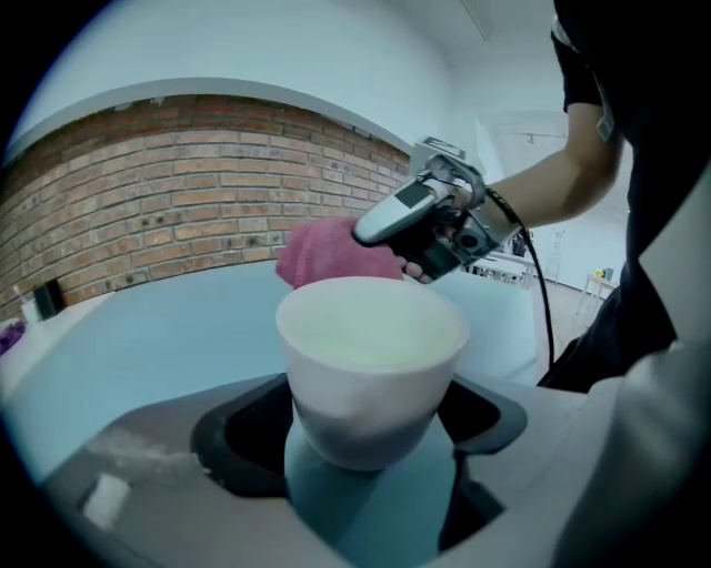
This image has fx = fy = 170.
camera to the surface at 373,231 distance pls
Options: 8.2 centimetres | 12.6 centimetres | 5.3 centimetres | 3.4 centimetres
12.6 centimetres
What is the depth value of the surface at 436,285?
Options: 21.1 centimetres | 39.9 centimetres
39.9 centimetres
What distance separates the surface at 341,266 from the camera?
Options: 12.4 centimetres | 3.3 centimetres | 6.4 centimetres | 24.0 centimetres
12.4 centimetres
Compute the depth of the surface at 508,318 in camera coordinates.
Options: 64.4 centimetres | 23.8 centimetres | 39.1 centimetres | 106.0 centimetres
23.8 centimetres
I'm trying to tell which is farther from the camera, the surface at 469,275 or the surface at 496,352.
Options: the surface at 469,275 | the surface at 496,352
the surface at 469,275
So how far away from us is the surface at 281,164 in this picture?
Options: 24.2 centimetres | 52.3 centimetres | 113.2 centimetres
52.3 centimetres
Distance between the surface at 496,352 and the surface at 469,275 please
Options: 43.6 centimetres | 80.4 centimetres | 148.3 centimetres | 273.7 centimetres
43.6 centimetres
